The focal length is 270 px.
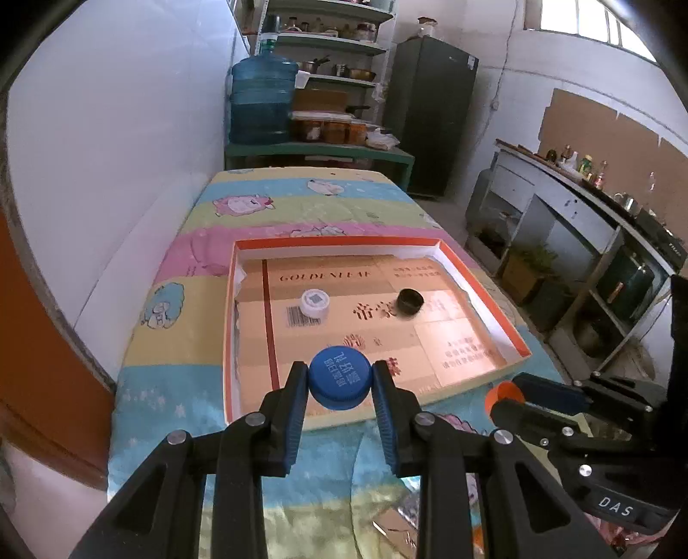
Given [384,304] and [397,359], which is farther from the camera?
[384,304]

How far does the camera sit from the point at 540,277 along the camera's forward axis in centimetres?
104.8

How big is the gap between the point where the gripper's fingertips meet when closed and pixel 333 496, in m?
0.106

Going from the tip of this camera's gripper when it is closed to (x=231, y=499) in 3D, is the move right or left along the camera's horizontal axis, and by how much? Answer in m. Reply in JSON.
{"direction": "left", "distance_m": 0.025}

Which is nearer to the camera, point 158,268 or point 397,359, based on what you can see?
point 397,359

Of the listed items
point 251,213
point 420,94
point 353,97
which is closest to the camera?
point 251,213

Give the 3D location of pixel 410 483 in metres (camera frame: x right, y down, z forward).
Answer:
(0.051, 0.134, 0.154)

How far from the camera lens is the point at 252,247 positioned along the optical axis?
1.034 ft

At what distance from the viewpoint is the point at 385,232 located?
17.22 inches

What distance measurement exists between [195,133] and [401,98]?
6.055 feet

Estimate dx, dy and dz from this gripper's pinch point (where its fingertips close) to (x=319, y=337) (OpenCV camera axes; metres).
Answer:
(-0.020, 0.001, 0.118)

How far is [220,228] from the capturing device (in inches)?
15.04

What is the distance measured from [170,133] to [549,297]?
1.512 meters

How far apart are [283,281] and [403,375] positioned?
17.0 centimetres

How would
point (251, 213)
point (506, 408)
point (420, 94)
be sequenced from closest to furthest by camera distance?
point (506, 408), point (251, 213), point (420, 94)

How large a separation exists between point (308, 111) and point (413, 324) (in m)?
1.065

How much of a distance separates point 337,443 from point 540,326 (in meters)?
1.366

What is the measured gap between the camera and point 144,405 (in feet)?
0.548

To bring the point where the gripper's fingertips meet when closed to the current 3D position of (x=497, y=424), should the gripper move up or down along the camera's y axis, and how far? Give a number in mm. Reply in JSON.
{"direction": "down", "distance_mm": 39}

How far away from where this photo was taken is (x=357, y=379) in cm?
11.3

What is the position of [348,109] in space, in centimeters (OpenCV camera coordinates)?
(6.9, -157.2, 177.6)

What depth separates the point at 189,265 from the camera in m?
0.308

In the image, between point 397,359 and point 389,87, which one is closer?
point 397,359

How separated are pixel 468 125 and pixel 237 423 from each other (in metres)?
2.655

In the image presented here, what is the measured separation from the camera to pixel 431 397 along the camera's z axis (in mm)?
201

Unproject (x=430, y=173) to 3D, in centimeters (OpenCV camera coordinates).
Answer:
(79.1, -111.1, 204.9)

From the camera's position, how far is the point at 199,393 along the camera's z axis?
0.190 metres
